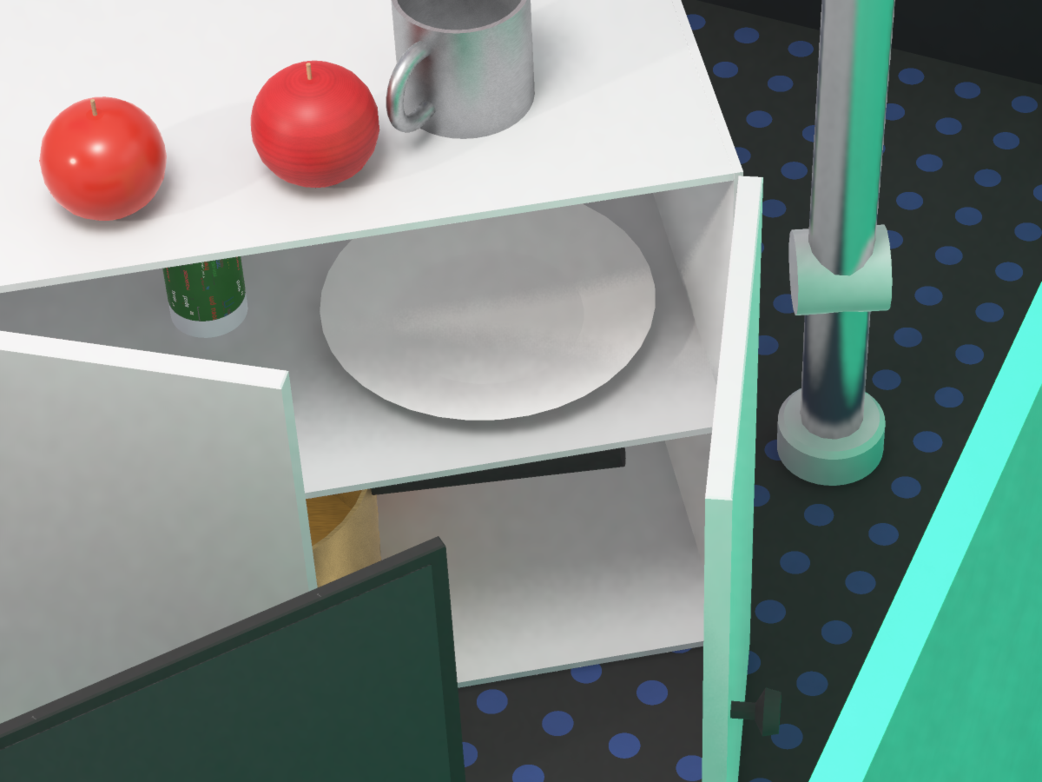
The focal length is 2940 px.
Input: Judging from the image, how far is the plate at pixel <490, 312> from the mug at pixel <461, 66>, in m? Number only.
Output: 0.27
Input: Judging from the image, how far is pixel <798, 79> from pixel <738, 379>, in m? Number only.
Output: 0.87
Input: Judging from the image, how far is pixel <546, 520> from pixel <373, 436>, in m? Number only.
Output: 0.26
